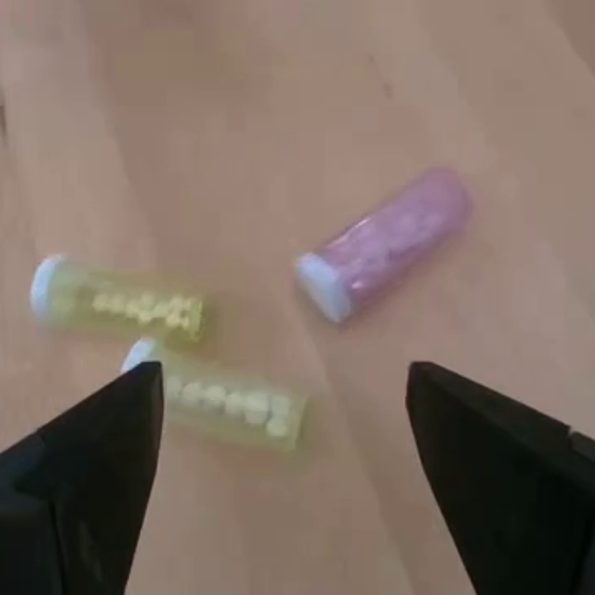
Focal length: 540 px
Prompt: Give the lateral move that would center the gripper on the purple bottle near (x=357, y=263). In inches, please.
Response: 1 inch to the right.

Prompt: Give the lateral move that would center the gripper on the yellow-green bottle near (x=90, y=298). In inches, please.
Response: 3 inches to the left.

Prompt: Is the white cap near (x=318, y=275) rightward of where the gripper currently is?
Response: Yep.

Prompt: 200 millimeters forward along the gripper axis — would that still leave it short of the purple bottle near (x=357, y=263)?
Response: Nope.

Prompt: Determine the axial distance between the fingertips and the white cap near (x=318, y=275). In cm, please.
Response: 8 centimeters.

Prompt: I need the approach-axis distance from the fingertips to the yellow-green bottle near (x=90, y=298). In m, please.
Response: 0.10 meters.

